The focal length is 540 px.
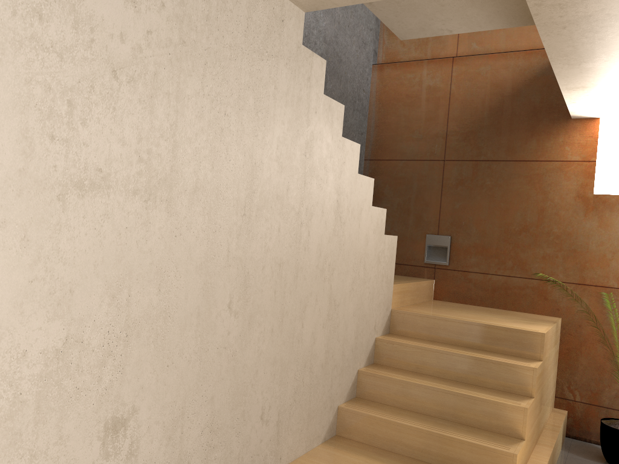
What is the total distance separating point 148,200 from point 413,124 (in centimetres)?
356

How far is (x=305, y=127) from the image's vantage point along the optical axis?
274 cm

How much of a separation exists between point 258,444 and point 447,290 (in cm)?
266

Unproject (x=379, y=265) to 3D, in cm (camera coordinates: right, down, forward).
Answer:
(49, 23, 371)

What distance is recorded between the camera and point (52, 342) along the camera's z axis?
161 centimetres

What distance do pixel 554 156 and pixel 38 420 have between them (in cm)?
410

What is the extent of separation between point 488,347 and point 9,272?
9.84ft

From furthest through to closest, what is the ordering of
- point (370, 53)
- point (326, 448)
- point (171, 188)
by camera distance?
point (370, 53) > point (326, 448) > point (171, 188)

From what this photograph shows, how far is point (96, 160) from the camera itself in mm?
1692

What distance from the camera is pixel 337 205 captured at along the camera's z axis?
311cm

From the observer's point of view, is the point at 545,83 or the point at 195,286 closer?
the point at 195,286

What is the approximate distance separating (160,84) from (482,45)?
3736 millimetres

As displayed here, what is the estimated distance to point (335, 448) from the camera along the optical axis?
3.10 m

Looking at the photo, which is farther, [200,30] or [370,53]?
[370,53]

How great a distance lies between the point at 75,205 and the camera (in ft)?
5.38

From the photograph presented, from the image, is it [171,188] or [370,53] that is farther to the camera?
[370,53]

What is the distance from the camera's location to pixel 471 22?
333 cm

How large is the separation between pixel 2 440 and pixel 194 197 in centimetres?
101

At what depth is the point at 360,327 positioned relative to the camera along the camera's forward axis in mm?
3509

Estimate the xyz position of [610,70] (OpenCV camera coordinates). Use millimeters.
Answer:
(1749, -939, 3112)

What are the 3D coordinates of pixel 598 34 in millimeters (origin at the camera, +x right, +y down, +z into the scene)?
(1410, -967, 2618)

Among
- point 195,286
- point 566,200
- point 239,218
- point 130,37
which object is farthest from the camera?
point 566,200

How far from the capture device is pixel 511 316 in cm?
413
